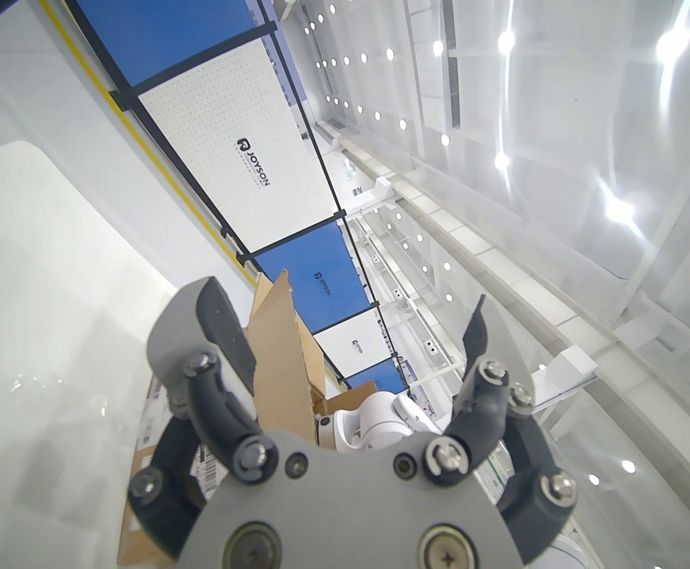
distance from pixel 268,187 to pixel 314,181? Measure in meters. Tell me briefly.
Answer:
Around 0.42 meters.
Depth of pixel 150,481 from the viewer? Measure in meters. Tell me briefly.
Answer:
About 0.06 meters.
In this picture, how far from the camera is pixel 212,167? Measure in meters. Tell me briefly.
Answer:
Roughly 2.06 meters.
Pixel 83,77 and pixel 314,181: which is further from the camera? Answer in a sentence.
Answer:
Pixel 314,181 is farther.
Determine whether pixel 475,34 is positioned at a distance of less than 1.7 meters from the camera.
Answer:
no
